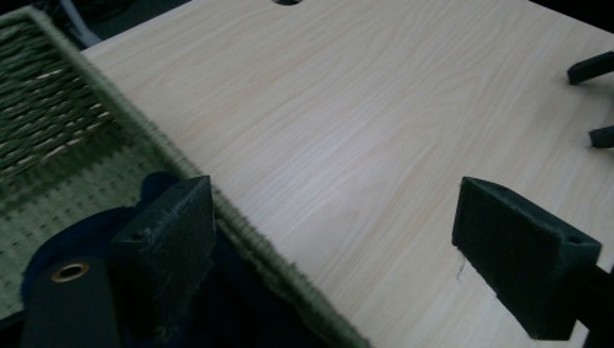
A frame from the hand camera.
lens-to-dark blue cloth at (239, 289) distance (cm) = 18
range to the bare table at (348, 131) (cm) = 32
